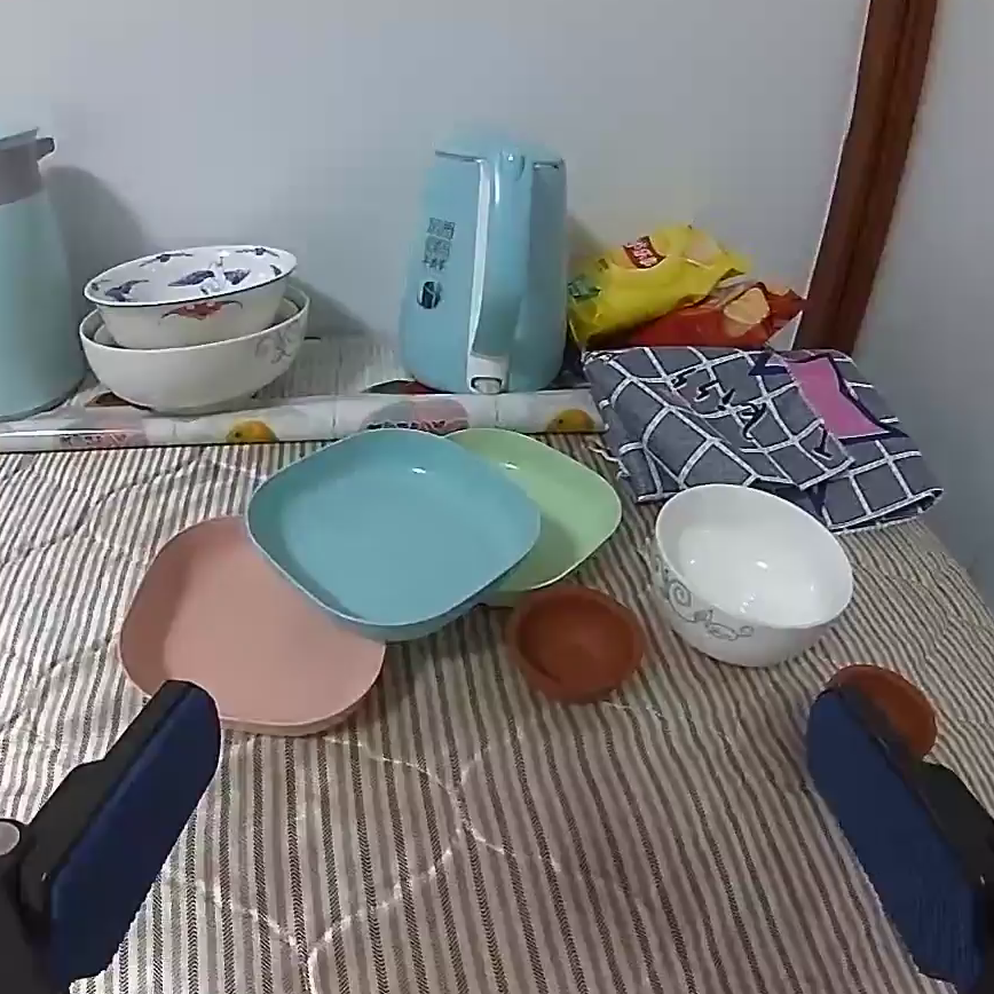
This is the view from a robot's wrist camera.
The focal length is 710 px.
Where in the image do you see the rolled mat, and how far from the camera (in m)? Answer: (253, 418), 0.497 metres
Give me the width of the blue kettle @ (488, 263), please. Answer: 0.127 metres
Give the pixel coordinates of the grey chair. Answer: I don't see any grey chair in this image.
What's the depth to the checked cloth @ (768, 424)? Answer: 0.539 metres
